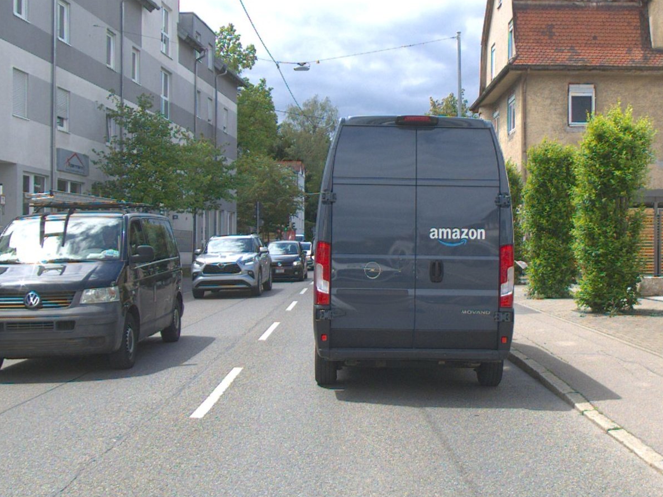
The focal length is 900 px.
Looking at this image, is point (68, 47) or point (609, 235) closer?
point (609, 235)

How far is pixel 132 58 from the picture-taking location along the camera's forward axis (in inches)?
1480

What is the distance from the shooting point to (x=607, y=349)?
465 inches

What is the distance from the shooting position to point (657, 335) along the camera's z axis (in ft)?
42.8

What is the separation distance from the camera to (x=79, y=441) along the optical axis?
6.92 meters

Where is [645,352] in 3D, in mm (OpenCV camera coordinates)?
(4035, 1276, 11392)

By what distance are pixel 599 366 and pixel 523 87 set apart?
2695cm

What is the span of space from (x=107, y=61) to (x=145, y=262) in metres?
24.7

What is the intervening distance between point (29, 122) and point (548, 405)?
23.4 meters

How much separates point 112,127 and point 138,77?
12.1 ft

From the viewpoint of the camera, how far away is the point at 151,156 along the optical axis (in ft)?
108

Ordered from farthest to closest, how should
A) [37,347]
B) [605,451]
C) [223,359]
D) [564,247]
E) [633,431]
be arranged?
[564,247] > [223,359] > [37,347] > [633,431] > [605,451]

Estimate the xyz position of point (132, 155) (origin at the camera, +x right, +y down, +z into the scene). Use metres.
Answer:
(-7.23, -3.22, 33.29)

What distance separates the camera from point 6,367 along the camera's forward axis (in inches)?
446

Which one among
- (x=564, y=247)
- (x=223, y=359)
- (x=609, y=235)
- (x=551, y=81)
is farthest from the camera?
(x=551, y=81)

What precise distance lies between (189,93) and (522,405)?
3956 centimetres

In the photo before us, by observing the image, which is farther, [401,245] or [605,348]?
[605,348]

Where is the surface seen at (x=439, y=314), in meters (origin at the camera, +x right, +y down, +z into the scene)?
(1.05, 0.61, 8.69)

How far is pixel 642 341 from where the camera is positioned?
12427mm

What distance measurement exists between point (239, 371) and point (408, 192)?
3299 millimetres

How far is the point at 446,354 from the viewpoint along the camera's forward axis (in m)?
8.66

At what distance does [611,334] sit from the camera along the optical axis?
44.0ft
